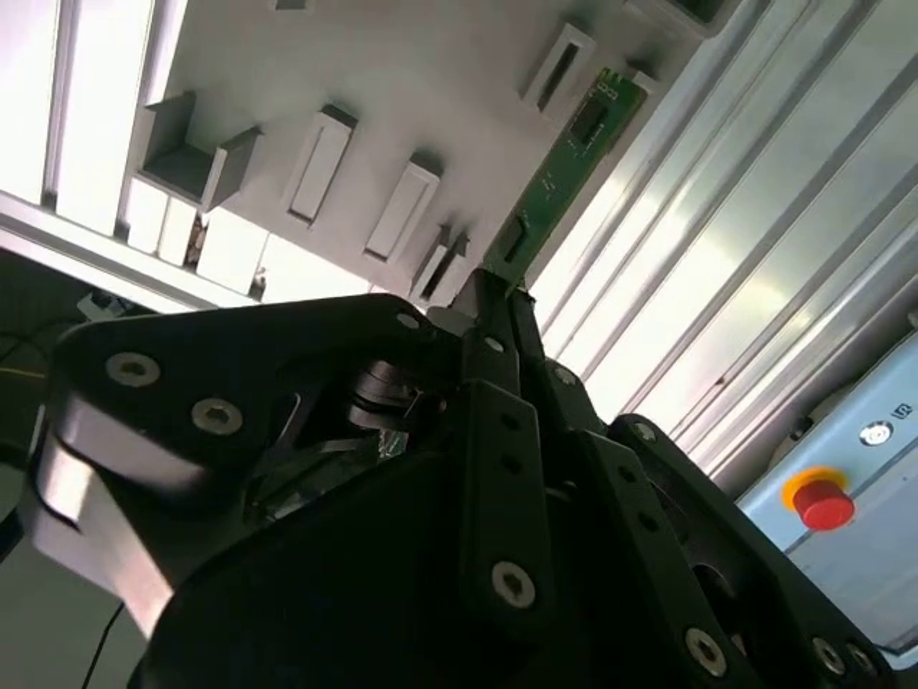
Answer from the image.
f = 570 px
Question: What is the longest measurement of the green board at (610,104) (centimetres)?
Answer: Roughly 6.2 centimetres at its longest.

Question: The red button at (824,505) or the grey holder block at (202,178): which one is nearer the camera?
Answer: That's the grey holder block.

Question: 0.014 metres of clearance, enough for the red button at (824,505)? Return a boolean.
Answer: False

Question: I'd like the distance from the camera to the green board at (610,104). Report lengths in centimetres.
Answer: I'd say 15.1 centimetres.

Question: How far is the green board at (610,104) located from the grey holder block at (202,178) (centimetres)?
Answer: Roughly 20.4 centimetres.

